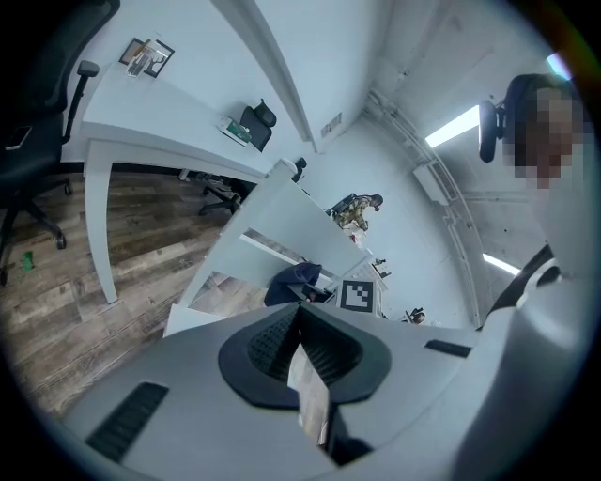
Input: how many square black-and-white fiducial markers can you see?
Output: Just one
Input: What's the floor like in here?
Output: It's a wood-look plank floor in mixed brown and grey tones.
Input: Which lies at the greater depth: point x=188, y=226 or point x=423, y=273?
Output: point x=423, y=273
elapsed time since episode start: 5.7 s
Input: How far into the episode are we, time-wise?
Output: 5.7 s
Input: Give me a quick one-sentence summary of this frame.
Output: A wide fisheye view past a dark gripper shows an indoor workspace with white desks, black office chairs, a square black-and-white marker and, at the right, a person whose face is pixelated.
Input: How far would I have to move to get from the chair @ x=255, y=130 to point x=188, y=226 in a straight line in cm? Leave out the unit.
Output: 106.0
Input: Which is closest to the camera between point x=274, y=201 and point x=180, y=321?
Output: point x=274, y=201
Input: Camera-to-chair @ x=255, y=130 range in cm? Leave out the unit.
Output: 113.6
